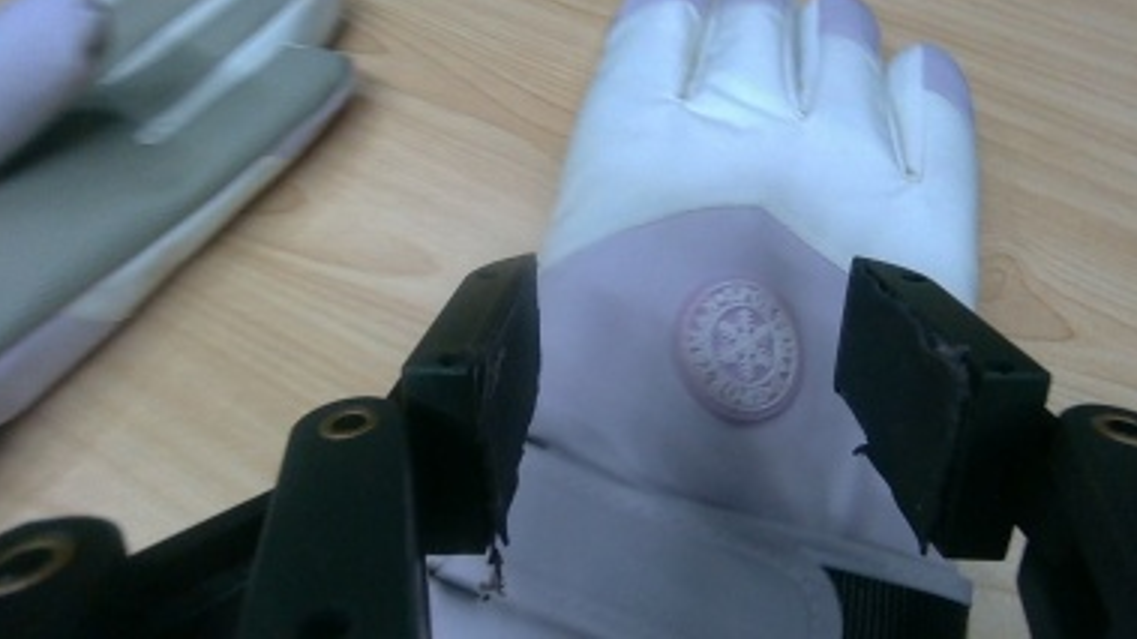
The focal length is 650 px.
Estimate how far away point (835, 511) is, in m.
0.123
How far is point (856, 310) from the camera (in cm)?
9.6
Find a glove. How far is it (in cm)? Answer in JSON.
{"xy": [190, 76], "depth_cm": 19.3}
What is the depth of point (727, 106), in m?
0.160
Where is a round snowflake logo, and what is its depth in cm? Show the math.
Pixel: (739, 337)
Endpoints: (739, 280), (739, 418)
Size in pixels = 418 - 280 = 138 px
Physical size ~ 2.8 cm
Depth = focal length * physical size / size in pixels = 650 * 2.8 / 138 = 13.2 cm
